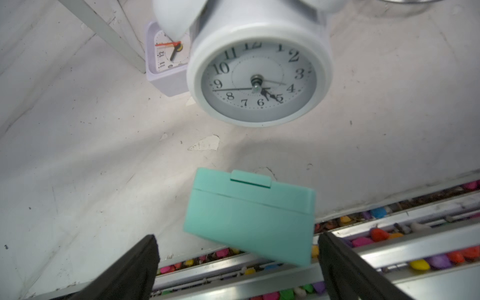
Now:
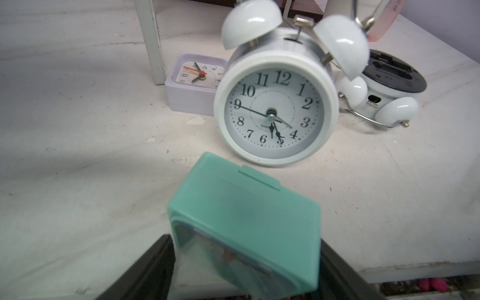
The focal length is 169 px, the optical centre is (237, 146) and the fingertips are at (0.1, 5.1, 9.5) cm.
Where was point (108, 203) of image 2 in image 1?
[158, 200]
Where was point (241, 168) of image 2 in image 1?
[232, 176]
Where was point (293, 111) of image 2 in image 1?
[280, 68]
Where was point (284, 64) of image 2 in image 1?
[245, 39]
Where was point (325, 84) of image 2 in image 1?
[301, 40]
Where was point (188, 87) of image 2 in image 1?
[168, 73]
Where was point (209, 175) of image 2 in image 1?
[207, 191]
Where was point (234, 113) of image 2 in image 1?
[219, 92]
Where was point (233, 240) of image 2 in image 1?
[238, 245]
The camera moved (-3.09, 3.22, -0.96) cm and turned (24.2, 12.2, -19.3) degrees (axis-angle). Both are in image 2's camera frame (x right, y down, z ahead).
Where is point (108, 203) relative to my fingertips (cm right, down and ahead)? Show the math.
Match in image 1: (158, 200)
Lens distortion: small
Without the rotation = (158, 200) rotated by (-24.2, -12.2, 19.3) degrees = (44, 261)
Disparity in x = 44 − 108 = -64 px
Pixels from centre = 44 − 237 = -193 px
Depth = (focal length × move right − pixels from centre × move ahead) ÷ disparity = (169 × (-3.09) − (-193) × (-0.96)) ÷ (-64) = (-522.21 − 185.28) ÷ (-64) = -707.49 ÷ (-64) = 11.1 cm
Right of the camera ≈ -8.5 cm
Down from the camera ≈ 3.5 cm
From the fingertips = (right, down, depth) − fingertips = (-8.5, 3.5, 11.1) − (0.1, 5.1, 9.5) = (-8.6, -1.6, 1.6) cm
Would closing now pinch that exact spot? no
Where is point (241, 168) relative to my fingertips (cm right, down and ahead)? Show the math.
Match in image 1: (232, 176)
Lens distortion: small
Without the rotation = (232, 176) rotated by (-24.2, -12.2, 19.3) degrees = (165, 251)
Disparity in y = 251 − 168 = 83 px
Pixels from centre = 251 − 146 = 105 px
Depth = (focal length × move down − pixels from centre × move ahead) ÷ disparity = (169 × 3.22 − 105 × (-0.96)) ÷ 83 = (544.18 − (-100.8)) ÷ 83 = 644.98 ÷ 83 = 7.8 cm
Right of the camera = (x − centre x) × depth ÷ focal length = (241 − 237) × 7.8 ÷ 169 = 0.2 cm
Down from the camera = (y − centre y) × depth ÷ focal length = (168 − 146) × 7.8 ÷ 169 = 1.0 cm
From the fingertips = (right, down, depth) − fingertips = (0.2, 1.0, 7.8) − (0.1, 5.1, 9.5) = (0.1, -4.1, -1.7) cm
Would closing now pinch that exact spot? no
